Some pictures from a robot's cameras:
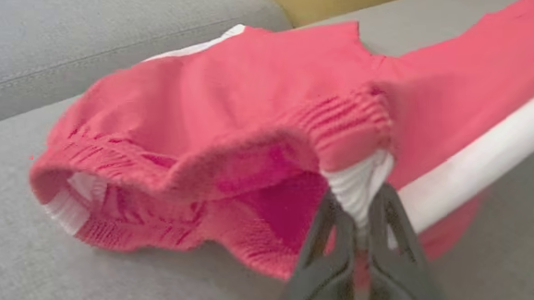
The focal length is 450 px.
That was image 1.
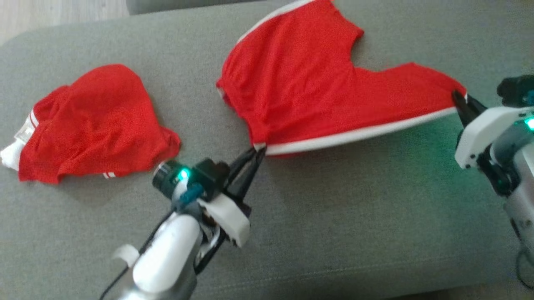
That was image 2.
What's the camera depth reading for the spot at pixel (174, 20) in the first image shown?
Roughly 588 millimetres from the viewpoint.

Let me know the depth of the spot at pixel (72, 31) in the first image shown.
553 millimetres.

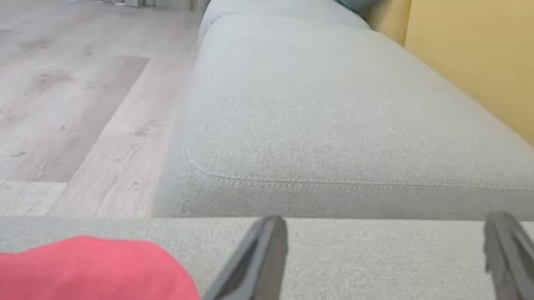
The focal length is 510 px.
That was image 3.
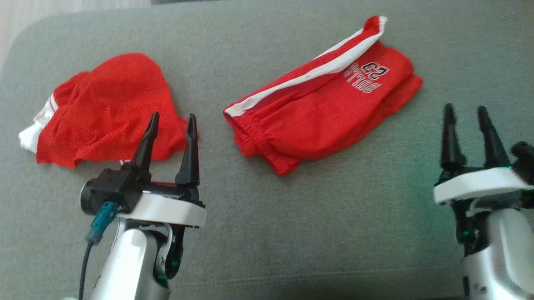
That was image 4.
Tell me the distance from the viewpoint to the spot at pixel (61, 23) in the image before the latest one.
The camera is 2866 millimetres from the spot at pixel (61, 23) in the image before the latest one.

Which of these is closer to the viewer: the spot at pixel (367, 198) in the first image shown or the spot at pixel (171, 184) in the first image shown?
The spot at pixel (367, 198) in the first image shown is closer to the camera.

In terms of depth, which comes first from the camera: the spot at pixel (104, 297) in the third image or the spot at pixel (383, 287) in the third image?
The spot at pixel (104, 297) in the third image sits closer.

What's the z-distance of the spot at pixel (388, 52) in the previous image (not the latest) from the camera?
The spot at pixel (388, 52) in the previous image (not the latest) sits about 1247 millimetres away.

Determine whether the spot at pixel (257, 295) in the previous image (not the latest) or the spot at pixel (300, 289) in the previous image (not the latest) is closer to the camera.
The spot at pixel (257, 295) in the previous image (not the latest), it seems.

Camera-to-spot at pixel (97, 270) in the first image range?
Roughly 218 millimetres from the viewpoint.

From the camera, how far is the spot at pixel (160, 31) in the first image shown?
Close to 576 millimetres.

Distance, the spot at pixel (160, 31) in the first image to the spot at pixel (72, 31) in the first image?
Approximately 93 millimetres.

